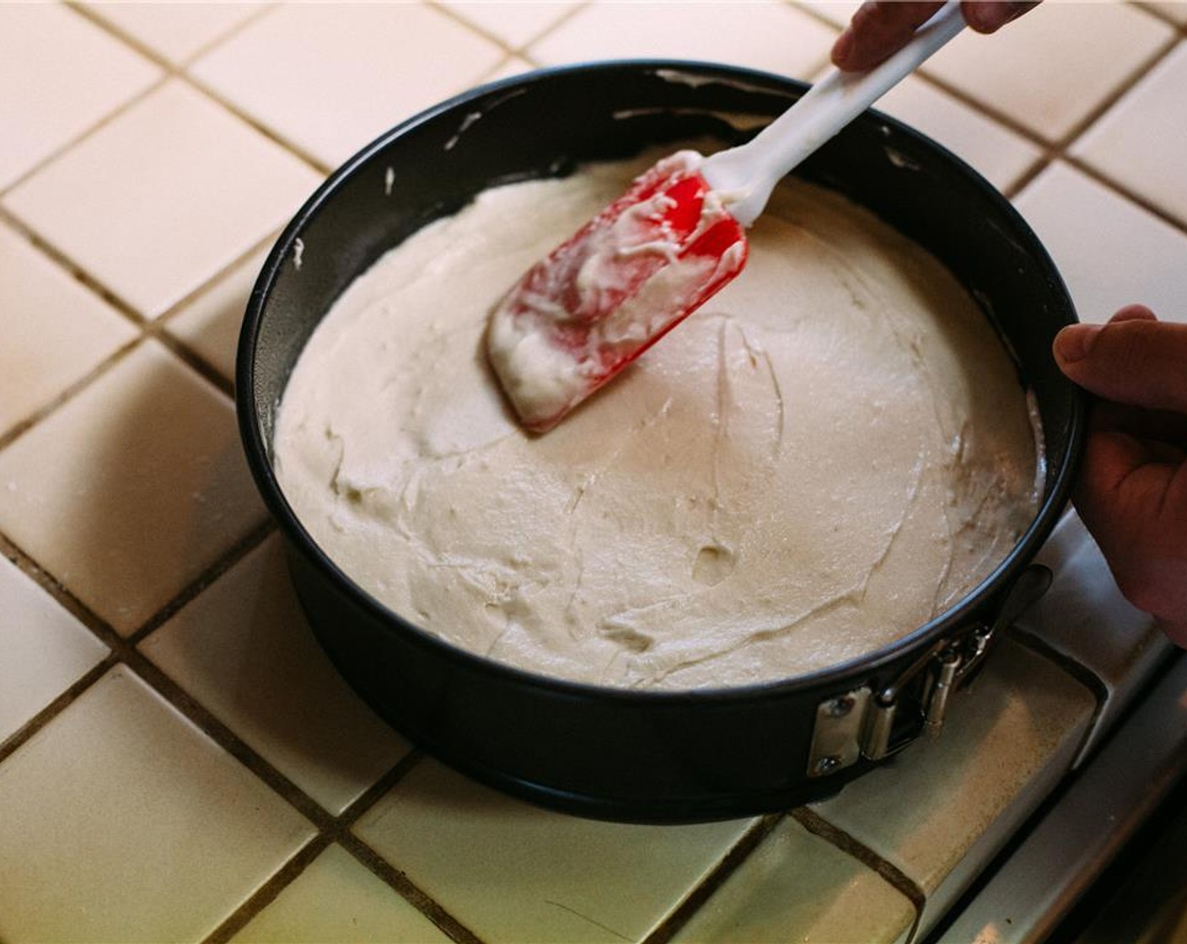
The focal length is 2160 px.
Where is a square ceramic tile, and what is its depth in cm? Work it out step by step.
Pixel: (969, 769)
Opposite edges: (873, 851), (1073, 680)
Apparent size = √((1073 - 873)² + (851 - 680)²) = 263 px
Actual size ≈ 8.0 cm
Distance from the camera = focal length × actual size / apparent size = 2160 × 8.0 / 263 = 65.7 cm
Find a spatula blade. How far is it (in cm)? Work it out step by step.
Pixel: (613, 291)
Opposite edges: (506, 391), (717, 194)
Apparent size = √((717 - 506)² + (391 - 194)²) = 289 px
Actual size ≈ 9.3 cm
Distance from the camera = focal length × actual size / apparent size = 2160 × 9.3 / 289 = 69.5 cm
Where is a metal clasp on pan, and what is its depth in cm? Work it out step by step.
Pixel: (912, 690)
Opposite edges: (808, 773), (1050, 583)
Apparent size = √((1050 - 808)² + (773 - 583)²) = 308 px
Actual size ≈ 8.8 cm
Distance from the camera = focal length × actual size / apparent size = 2160 × 8.8 / 308 = 61.7 cm
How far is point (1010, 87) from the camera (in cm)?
81.7
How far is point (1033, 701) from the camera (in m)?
0.667
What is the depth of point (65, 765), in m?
0.653
